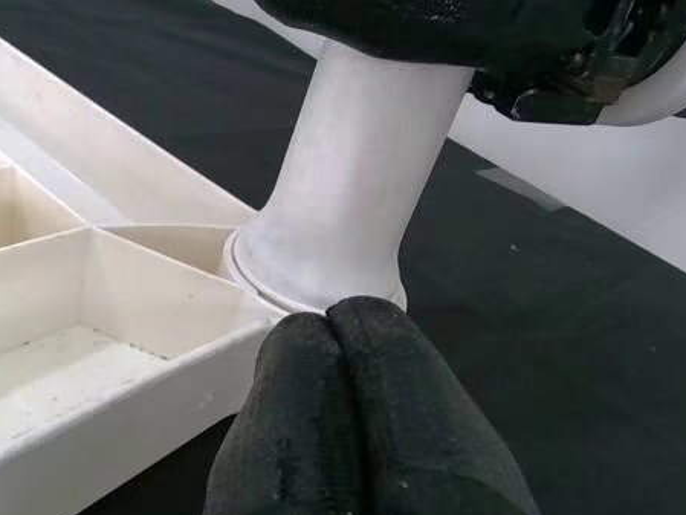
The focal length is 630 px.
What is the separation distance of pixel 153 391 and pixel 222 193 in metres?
0.102

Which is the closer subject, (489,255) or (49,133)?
(49,133)

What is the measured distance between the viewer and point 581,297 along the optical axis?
375 mm

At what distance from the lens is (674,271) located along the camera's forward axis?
0.474 meters

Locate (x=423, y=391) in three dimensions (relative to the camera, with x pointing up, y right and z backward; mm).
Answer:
(-15, 9, -69)

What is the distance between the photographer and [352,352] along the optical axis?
7.8 centimetres

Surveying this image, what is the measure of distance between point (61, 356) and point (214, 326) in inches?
1.73

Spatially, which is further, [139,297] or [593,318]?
[593,318]

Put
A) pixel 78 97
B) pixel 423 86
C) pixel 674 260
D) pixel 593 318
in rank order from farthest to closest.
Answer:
pixel 674 260
pixel 593 318
pixel 78 97
pixel 423 86

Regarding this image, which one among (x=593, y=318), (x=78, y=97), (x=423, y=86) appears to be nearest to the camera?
(x=423, y=86)

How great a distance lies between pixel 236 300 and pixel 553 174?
410mm

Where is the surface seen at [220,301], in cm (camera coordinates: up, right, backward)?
(-1.3, -3.5, -17.5)

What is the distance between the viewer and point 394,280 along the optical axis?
0.632ft

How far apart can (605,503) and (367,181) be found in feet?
0.520

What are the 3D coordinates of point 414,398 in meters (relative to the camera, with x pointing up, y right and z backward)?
(-0.015, 0.008, -0.068)

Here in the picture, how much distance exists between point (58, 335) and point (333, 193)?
0.296ft

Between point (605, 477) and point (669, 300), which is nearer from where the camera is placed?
point (605, 477)

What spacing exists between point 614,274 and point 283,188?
1.033 ft

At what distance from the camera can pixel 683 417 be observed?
0.982 feet

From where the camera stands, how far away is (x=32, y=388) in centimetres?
15.8

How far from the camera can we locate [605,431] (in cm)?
27.0

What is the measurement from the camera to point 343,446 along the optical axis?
64 mm

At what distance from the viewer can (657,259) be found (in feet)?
1.586
